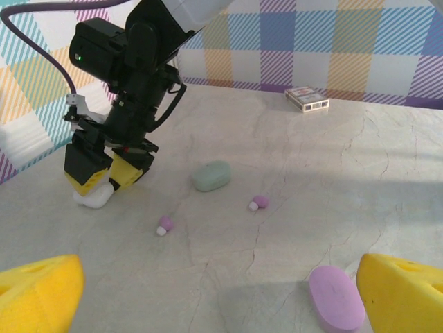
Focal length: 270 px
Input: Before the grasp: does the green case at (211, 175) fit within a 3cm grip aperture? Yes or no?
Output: no
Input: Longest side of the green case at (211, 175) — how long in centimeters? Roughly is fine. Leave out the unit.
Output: 6
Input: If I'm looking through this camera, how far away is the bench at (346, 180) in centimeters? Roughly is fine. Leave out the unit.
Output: 39
